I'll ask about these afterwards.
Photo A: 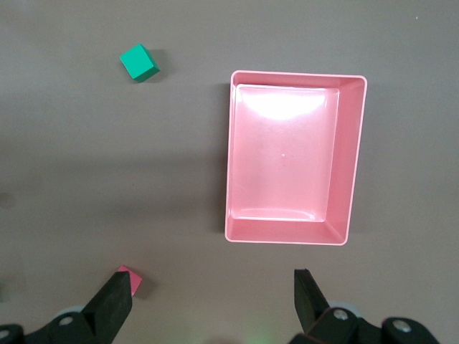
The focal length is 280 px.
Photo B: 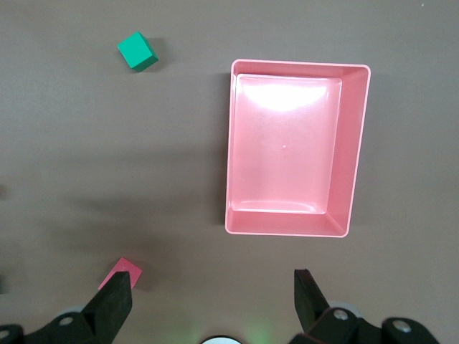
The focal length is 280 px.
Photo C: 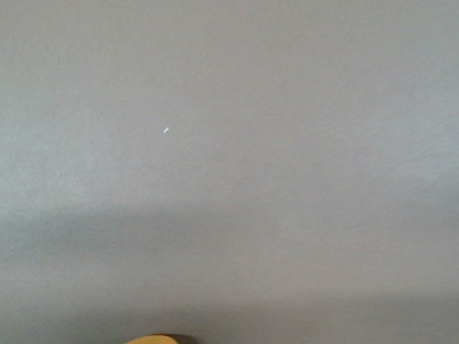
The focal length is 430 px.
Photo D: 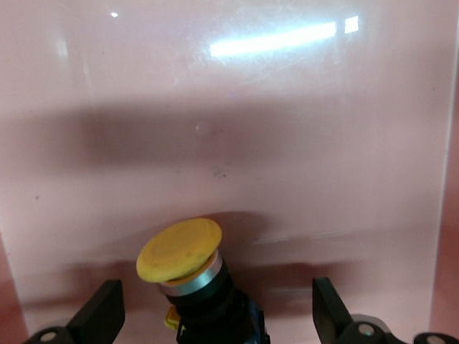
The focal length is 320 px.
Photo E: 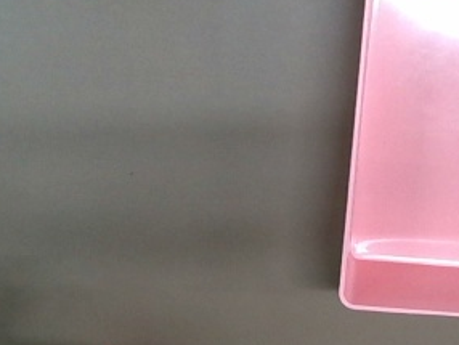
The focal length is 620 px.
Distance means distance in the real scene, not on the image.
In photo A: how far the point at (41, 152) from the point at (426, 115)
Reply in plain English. The point at (41, 152) and the point at (426, 115) sit about 84.3 centimeters from each other.
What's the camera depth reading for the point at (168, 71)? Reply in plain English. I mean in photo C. The point at (168, 71) lies at roughly 28.4 centimeters from the camera.
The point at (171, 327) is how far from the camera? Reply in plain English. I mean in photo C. The point at (171, 327) has a depth from the camera of 28.0 centimeters.
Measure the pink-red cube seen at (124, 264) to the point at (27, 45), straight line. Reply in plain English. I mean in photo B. Straight-line distance, the pink-red cube seen at (124, 264) to the point at (27, 45): 51.0 centimeters.
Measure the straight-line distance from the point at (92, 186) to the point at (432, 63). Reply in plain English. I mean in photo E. The straight-line distance between the point at (92, 186) and the point at (432, 63) is 35.7 centimeters.
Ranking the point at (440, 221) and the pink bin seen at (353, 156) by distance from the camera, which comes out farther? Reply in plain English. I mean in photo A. Looking at the point at (440, 221) and the pink bin seen at (353, 156), the one further back is the point at (440, 221).
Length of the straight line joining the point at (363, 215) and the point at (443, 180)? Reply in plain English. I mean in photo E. Taking depth into account, the point at (363, 215) and the point at (443, 180) are 8.7 centimeters apart.
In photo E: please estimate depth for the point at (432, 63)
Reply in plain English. The distance from the camera to the point at (432, 63) is 56.8 centimeters.
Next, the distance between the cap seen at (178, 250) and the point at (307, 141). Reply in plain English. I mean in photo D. Straight-line distance, the cap seen at (178, 250) to the point at (307, 141): 7.5 centimeters.
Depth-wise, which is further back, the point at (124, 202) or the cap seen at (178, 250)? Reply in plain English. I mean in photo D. Between the point at (124, 202) and the cap seen at (178, 250), the more distant from the lens is the point at (124, 202).
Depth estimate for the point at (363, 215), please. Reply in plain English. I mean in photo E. The camera is separated from the point at (363, 215) by 61.2 centimeters.
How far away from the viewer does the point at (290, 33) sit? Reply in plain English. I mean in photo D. Looking through the camera, the point at (290, 33) is about 13.5 centimeters away.
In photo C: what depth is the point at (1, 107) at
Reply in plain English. The range from the camera to the point at (1, 107) is 29.9 centimeters.
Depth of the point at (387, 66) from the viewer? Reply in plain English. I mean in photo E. The point at (387, 66) sits 57.6 centimeters from the camera.
